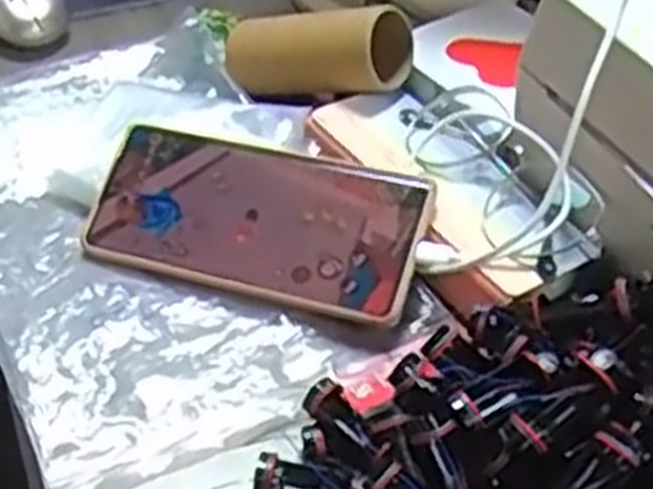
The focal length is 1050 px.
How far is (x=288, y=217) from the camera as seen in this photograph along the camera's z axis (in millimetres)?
504

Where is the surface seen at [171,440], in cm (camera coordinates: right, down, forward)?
(-6.6, 8.3, 44.1)

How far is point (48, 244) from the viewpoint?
524 millimetres

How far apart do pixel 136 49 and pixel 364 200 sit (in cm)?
21.8

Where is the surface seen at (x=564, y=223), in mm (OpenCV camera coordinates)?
(105, -9, 483)

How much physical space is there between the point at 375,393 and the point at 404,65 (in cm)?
19.9

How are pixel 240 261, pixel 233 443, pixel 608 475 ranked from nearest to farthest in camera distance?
pixel 608 475, pixel 233 443, pixel 240 261

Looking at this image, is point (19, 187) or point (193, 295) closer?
point (193, 295)

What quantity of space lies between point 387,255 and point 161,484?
148mm

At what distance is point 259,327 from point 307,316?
0.023 m

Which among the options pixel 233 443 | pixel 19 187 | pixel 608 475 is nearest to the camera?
pixel 608 475

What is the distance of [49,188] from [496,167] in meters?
0.230

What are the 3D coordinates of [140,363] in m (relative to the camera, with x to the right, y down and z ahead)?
(-0.084, 0.053, 0.468)

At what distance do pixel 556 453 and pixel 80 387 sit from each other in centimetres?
20.2

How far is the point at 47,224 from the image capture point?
53.4 centimetres

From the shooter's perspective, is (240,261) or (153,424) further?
(240,261)

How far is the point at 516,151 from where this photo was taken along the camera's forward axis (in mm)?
524

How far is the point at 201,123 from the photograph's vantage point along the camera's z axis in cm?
56.1

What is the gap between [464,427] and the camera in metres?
0.413

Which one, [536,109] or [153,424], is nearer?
[153,424]

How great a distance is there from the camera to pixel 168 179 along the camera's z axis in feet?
1.723

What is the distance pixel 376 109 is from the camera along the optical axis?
568 millimetres

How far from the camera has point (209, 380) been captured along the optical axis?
1.529 ft
